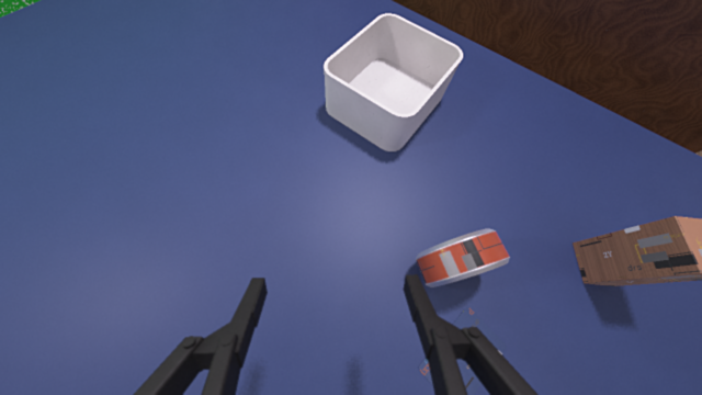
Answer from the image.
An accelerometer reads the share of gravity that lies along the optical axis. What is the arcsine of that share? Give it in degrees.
66 degrees

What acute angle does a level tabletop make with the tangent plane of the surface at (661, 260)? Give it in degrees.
90 degrees

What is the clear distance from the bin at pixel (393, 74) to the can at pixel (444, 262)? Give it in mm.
148 mm

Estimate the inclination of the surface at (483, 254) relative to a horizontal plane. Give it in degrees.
0 degrees

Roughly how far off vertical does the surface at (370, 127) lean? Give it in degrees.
0 degrees

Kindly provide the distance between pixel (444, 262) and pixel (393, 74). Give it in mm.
327 mm

